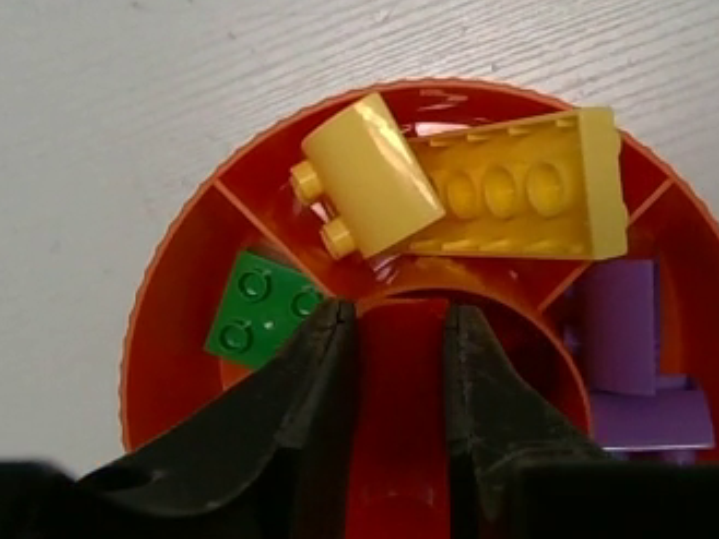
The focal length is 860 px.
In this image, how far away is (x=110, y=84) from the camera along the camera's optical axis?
0.973 ft

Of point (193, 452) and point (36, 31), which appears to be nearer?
point (193, 452)

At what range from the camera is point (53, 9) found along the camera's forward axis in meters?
0.296

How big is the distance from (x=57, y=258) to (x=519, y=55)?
0.564 ft

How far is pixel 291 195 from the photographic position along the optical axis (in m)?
0.212

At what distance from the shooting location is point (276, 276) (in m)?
0.247

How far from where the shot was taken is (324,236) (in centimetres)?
21.0

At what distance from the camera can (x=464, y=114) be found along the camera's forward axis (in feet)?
0.645

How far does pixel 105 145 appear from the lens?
299 mm

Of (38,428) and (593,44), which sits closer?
(593,44)

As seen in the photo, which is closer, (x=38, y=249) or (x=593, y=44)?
(x=593, y=44)

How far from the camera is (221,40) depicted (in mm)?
290

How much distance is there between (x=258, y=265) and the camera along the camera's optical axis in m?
0.246

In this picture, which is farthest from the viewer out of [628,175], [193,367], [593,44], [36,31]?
[36,31]

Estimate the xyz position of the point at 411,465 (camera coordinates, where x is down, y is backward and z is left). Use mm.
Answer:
(36, -157, -10)

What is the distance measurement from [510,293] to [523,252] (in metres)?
0.015

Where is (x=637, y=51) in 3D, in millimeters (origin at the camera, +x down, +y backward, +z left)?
(-72, -273, -92)

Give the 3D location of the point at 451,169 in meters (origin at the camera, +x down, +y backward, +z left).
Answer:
(-0.024, -0.203, -0.022)

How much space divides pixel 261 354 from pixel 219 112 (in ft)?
0.621

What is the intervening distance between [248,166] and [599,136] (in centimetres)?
8.0

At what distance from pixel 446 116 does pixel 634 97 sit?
0.348 ft

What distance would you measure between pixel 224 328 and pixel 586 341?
10.2 centimetres

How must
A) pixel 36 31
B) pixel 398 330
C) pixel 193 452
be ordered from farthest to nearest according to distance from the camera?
1. pixel 36 31
2. pixel 398 330
3. pixel 193 452
